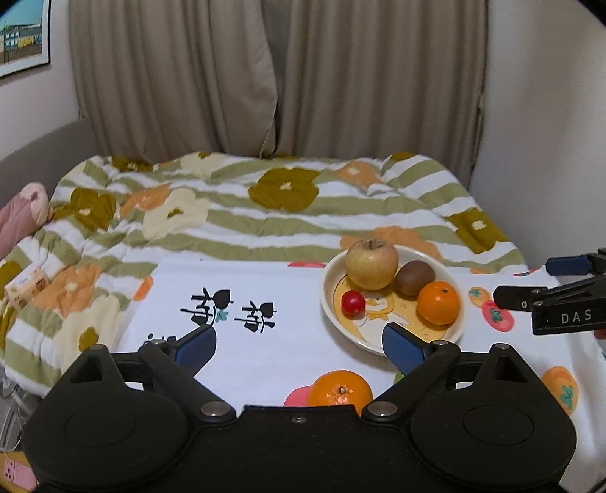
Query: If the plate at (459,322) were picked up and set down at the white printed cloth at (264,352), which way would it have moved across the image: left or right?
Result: Left.
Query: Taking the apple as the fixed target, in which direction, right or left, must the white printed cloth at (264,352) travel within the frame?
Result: Right.
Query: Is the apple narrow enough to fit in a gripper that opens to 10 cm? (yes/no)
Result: Yes.
